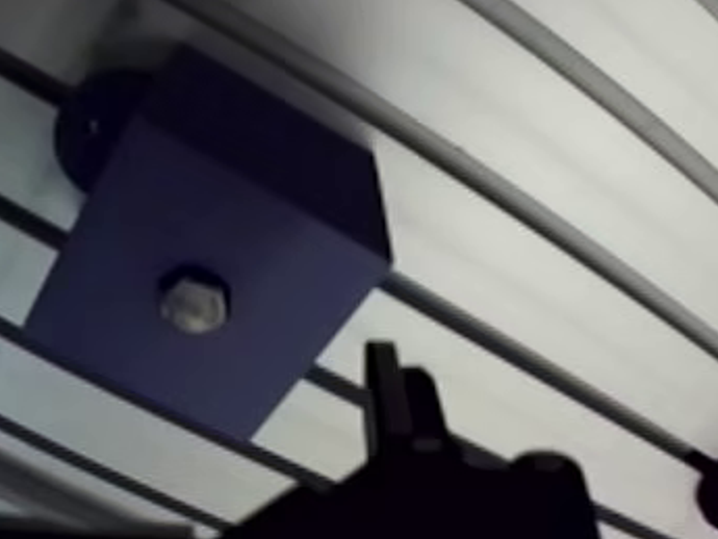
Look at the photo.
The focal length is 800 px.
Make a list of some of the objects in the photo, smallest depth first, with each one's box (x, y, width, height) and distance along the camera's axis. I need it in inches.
- blue box: [27, 48, 364, 391], 7.5 in
- metal hex bolt: [158, 266, 73, 69], 8.1 in

